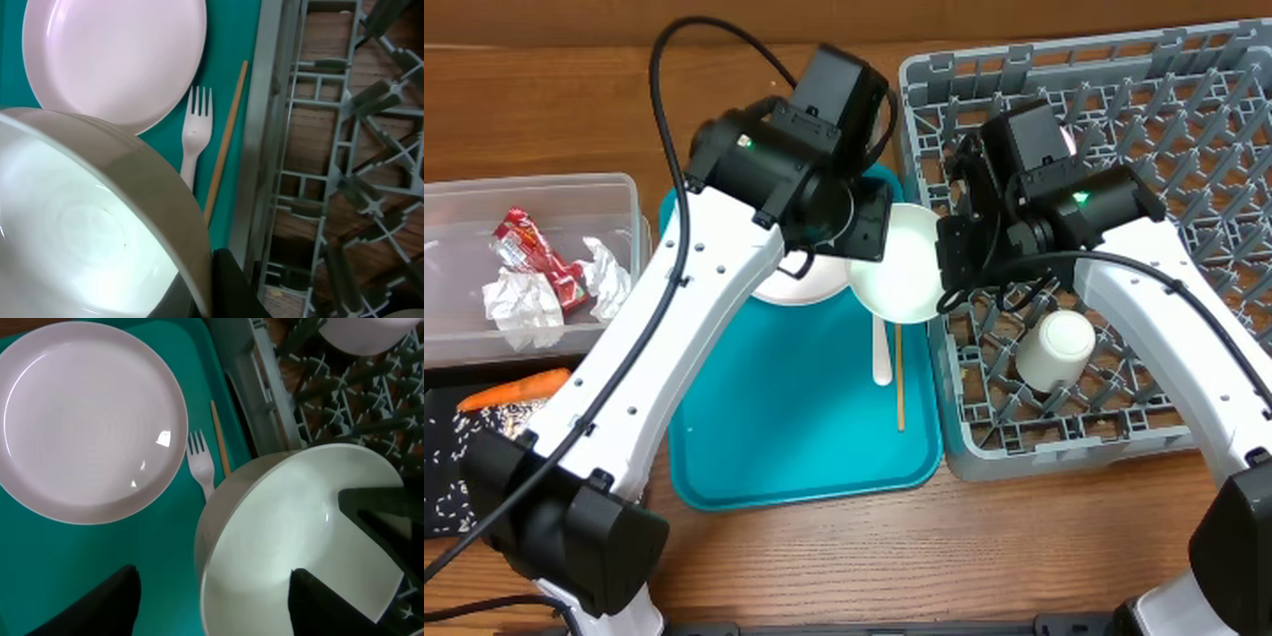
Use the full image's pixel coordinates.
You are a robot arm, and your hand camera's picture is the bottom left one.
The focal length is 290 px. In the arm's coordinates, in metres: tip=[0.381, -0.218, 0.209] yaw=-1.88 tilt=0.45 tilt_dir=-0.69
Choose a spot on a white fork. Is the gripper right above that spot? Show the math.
White fork: at (201, 464)
Going straight down, the gripper lands at: (179, 500)
Gap right in the image ≈ 0.022 m
Gap up in the image ≈ 0.040 m
Image right, in the arm's axes = (cos(yaw), sin(yaw)) = (cos(-1.88), sin(-1.88)) = (-0.304, -0.953)
Image up, in the arm's axes = (-sin(yaw), cos(yaw)) = (0.953, -0.304)
Move = gap right × image right + gap up × image up = 0.022 × (-0.304, -0.953) + 0.040 × (0.953, -0.304) = (0.031, -0.033) m
Goal = tip + move = (0.381, -0.218) + (0.031, -0.033) = (0.412, -0.251) m
Distance to move = √(0.031² + (-0.033)²) = 0.045 m
Lined up (within 0.02 m)? 0.045 ≥ 0.02, so no
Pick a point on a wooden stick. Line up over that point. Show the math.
Wooden stick: at (219, 428)
Going straight down, the gripper lands at: (179, 500)
Gap right in the image ≈ 0.041 m
Gap up in the image ≈ 0.076 m
Image right, in the arm's axes = (cos(yaw), sin(yaw)) = (cos(-1.88), sin(-1.88)) = (-0.304, -0.953)
Image up, in the arm's axes = (-sin(yaw), cos(yaw)) = (0.953, -0.304)
Move = gap right × image right + gap up × image up = 0.041 × (-0.304, -0.953) + 0.076 × (0.953, -0.304) = (0.060, -0.062) m
Goal = tip + move = (0.381, -0.218) + (0.060, -0.062) = (0.441, -0.280) m
Distance to move = √(0.060² + (-0.062)²) = 0.086 m
Already lined up (within 0.02 m)? 0.086 ≥ 0.02, so no
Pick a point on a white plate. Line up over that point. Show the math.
White plate: at (82, 420)
Going straight down, the gripper lands at: (179, 500)
Gap right in the image ≈ -0.094 m
Gap up in the image ≈ 0.081 m
Image right, in the arm's axes = (cos(yaw), sin(yaw)) = (cos(-1.88), sin(-1.88)) = (-0.304, -0.953)
Image up, in the arm's axes = (-sin(yaw), cos(yaw)) = (0.953, -0.304)
Move = gap right × image right + gap up × image up = -0.094 × (-0.304, -0.953) + 0.081 × (0.953, -0.304) = (0.106, 0.065) m
Goal = tip + move = (0.381, -0.218) + (0.106, 0.065) = (0.487, -0.153) m
Distance to move = √(0.106² + 0.065²) = 0.124 m
Already lined up (within 0.02 m)? 0.124 ≥ 0.02, so no
